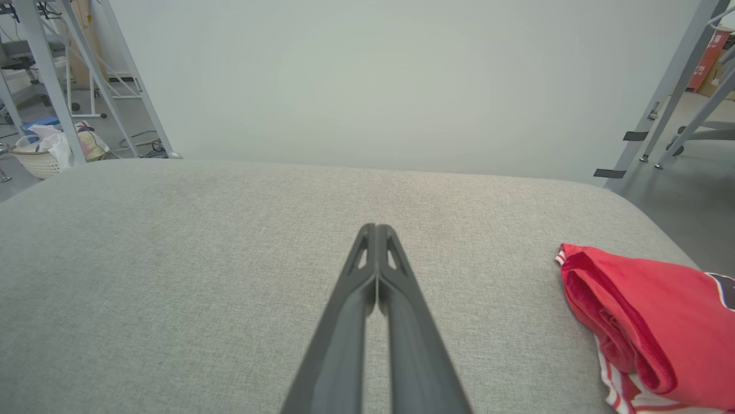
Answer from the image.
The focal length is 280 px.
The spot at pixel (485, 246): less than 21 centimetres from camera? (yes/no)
No.
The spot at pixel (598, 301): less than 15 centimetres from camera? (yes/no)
No.
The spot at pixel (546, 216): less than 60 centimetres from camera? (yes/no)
Yes.
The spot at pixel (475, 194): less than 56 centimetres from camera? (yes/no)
Yes.
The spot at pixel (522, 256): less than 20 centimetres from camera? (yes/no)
No.
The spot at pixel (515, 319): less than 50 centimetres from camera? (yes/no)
Yes.
